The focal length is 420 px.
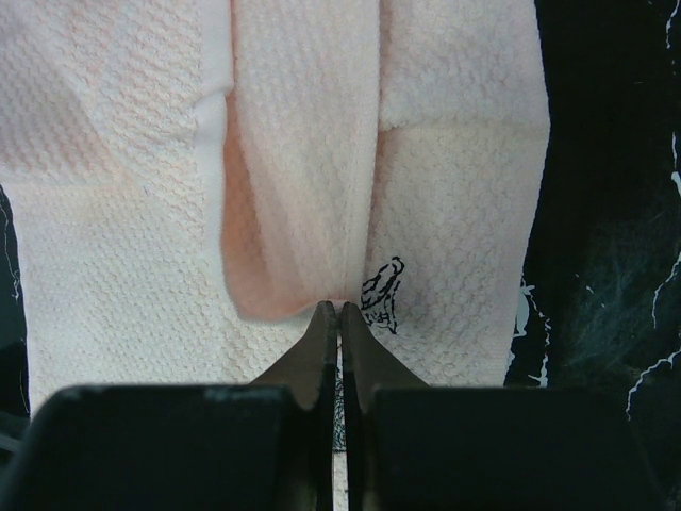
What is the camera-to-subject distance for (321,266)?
5.95 inches

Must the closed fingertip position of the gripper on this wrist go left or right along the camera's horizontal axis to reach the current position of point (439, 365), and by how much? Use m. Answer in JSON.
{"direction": "right", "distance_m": 0.035}

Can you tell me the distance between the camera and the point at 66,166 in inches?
6.95

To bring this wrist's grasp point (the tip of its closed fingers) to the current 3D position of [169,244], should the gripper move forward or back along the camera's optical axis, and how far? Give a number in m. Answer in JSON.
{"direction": "forward", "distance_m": 0.029}

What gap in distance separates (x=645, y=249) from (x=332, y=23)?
117 mm

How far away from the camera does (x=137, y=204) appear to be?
7.04 inches

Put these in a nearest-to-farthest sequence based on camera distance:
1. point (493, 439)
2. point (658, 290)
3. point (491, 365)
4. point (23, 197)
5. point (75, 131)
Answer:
1. point (493, 439)
2. point (658, 290)
3. point (491, 365)
4. point (75, 131)
5. point (23, 197)

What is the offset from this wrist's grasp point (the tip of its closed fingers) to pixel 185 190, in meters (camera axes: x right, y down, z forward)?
(-0.059, -0.046, 0.009)

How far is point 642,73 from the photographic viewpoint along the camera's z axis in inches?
4.39

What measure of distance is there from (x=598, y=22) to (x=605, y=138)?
0.031 meters

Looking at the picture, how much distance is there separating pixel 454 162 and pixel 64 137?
0.160 m

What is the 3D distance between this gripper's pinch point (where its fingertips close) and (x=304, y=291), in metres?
0.017

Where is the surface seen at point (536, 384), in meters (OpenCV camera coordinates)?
(0.063, 0.041, 0.135)

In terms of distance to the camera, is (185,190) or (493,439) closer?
(493,439)

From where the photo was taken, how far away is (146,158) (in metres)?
0.158

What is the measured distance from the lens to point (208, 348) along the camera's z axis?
0.180m

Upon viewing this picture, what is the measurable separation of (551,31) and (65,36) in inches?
6.85

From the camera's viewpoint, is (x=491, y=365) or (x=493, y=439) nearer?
(x=493, y=439)

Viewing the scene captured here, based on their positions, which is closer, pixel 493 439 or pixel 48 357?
pixel 493 439

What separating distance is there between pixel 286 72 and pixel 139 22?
0.060 metres

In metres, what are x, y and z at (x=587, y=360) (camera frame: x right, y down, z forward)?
(0.075, 0.031, 0.128)

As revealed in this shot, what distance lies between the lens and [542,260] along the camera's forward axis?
128 mm

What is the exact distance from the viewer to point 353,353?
0.318ft

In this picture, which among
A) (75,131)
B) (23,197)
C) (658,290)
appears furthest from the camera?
(23,197)

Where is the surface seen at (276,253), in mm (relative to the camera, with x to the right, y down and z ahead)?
(-26, -2, 158)

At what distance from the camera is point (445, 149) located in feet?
0.431

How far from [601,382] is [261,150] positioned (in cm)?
13.6
